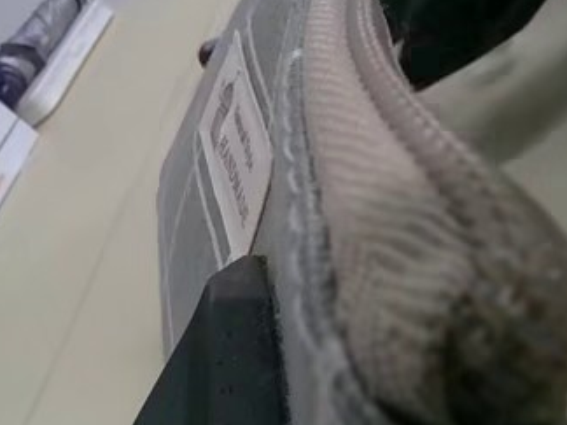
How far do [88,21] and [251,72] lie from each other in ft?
2.123

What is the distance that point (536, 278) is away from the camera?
0.185ft

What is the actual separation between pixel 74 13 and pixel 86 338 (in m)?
0.521

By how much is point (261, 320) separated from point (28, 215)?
1.493 ft

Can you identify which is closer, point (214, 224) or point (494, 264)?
point (494, 264)

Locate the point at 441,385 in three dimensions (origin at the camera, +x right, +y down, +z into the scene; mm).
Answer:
(12, 13, 54)

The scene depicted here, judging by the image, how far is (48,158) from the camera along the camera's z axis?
55.5 centimetres

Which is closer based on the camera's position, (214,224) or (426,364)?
(426,364)

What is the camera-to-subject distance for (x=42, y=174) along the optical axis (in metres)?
0.536

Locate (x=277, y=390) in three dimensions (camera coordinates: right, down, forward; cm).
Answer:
(-0.1, 1.7, 6.5)

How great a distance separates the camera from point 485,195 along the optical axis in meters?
0.061

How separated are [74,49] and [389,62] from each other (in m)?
0.674

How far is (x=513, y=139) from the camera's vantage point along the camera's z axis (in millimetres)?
180

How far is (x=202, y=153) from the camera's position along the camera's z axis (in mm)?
147

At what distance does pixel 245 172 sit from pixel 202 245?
18mm

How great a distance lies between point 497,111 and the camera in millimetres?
191

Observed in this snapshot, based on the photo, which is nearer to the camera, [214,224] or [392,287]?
[392,287]

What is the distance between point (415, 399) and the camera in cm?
5.4

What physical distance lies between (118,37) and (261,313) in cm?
64.1

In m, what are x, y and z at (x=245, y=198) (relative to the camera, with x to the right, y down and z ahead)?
(-0.007, -0.002, 0.121)

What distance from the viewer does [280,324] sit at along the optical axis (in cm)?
7.1
